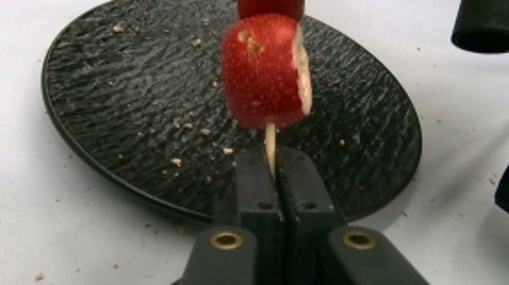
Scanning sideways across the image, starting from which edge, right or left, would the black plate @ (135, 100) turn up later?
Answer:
right
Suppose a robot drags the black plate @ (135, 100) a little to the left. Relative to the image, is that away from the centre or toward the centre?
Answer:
away from the centre
